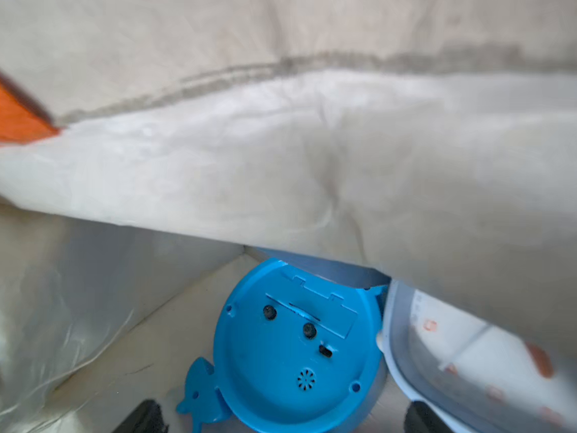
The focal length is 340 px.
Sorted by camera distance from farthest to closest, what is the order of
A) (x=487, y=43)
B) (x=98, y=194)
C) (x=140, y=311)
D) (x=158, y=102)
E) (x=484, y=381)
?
(x=140, y=311), (x=484, y=381), (x=98, y=194), (x=158, y=102), (x=487, y=43)

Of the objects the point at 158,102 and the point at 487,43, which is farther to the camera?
the point at 158,102

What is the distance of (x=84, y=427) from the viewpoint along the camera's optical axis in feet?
0.563

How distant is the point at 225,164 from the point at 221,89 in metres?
0.015

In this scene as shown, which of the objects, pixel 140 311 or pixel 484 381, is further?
pixel 140 311

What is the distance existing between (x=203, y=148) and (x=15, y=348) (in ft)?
0.413

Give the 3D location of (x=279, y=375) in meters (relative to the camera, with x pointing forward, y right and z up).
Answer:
(0.196, -0.005, -0.087)

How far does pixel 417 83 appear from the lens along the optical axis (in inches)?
1.89

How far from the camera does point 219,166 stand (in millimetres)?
70

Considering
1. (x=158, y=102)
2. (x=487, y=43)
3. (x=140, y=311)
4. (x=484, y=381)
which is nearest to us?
(x=487, y=43)

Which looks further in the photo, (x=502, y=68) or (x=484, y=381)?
(x=484, y=381)

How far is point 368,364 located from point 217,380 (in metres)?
0.088

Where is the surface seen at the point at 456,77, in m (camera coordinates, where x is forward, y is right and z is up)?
(0.046, 0.022, 0.017)

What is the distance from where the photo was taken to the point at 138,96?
63mm

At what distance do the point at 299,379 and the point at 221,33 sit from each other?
18.2 cm

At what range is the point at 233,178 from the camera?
7.3 cm

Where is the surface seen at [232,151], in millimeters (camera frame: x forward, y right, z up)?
(65, -11, 11)

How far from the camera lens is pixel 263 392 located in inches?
7.59

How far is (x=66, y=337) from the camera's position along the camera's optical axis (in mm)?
158

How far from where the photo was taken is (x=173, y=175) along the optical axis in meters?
0.079

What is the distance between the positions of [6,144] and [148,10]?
0.195 ft

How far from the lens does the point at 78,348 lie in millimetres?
167
